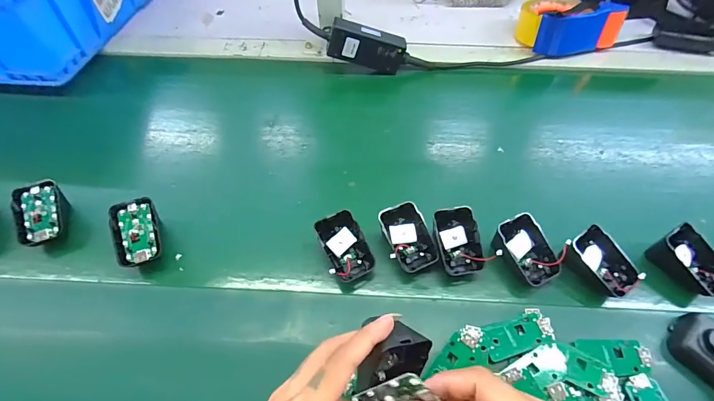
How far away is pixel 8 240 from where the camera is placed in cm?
42.3

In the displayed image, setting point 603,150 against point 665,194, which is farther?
point 603,150

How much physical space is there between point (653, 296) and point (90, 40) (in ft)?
2.852

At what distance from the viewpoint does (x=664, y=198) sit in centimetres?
44.1

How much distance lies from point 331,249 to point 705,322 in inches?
13.74

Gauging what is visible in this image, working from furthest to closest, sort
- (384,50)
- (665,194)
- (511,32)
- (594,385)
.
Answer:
(511,32), (384,50), (665,194), (594,385)

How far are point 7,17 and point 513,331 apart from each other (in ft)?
2.377

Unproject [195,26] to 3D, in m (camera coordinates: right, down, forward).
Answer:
(-0.297, -0.321, 0.687)

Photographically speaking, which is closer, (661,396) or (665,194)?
(661,396)

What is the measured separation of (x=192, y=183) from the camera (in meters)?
0.468

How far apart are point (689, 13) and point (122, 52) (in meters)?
1.042

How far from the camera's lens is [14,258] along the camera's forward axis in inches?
16.31

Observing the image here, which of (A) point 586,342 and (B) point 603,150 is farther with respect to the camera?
(B) point 603,150

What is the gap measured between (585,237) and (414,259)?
0.177 meters

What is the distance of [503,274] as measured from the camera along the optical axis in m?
0.395

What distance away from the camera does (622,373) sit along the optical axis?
1.053 feet

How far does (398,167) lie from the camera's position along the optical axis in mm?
575

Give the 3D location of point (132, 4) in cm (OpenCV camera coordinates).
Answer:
(-42.8, -37.4, 71.1)

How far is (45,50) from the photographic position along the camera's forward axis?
542 mm

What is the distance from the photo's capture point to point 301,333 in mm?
347

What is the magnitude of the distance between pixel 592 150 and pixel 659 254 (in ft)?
0.554

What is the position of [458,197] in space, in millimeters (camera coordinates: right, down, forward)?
(147, -4, 532)

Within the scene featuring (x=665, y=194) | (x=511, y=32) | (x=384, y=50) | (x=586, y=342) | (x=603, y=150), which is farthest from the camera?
(x=511, y=32)
